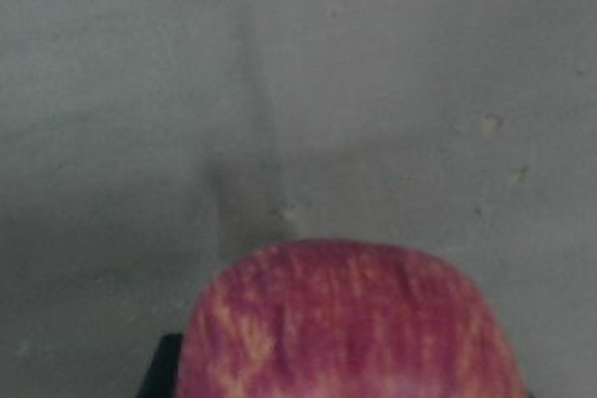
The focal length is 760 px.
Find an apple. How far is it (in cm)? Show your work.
Position in the image: (351, 390)
Opposite edges: (177, 380), (521, 380)
Apparent size = 521 − 177 = 344 px
Physical size ≈ 5.1 cm
Depth = focal length × physical size / apparent size = 760 × 5.1 / 344 = 11.3 cm
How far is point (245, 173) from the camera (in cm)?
18.1
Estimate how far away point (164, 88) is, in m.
0.18
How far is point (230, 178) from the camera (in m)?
0.18
